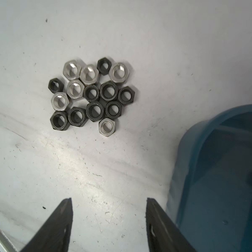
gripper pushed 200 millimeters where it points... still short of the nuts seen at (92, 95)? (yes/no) no
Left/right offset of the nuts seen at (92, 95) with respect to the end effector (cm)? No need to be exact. 3 centimeters to the left
